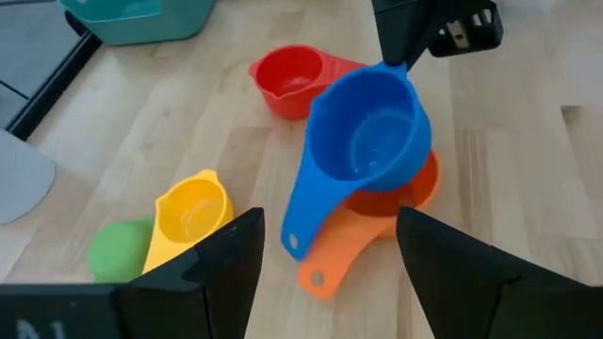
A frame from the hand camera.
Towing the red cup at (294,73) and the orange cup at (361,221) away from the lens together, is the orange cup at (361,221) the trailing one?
yes
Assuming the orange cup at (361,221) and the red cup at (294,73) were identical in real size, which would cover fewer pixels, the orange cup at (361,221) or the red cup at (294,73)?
the red cup
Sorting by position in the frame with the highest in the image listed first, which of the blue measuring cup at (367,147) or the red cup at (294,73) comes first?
the red cup
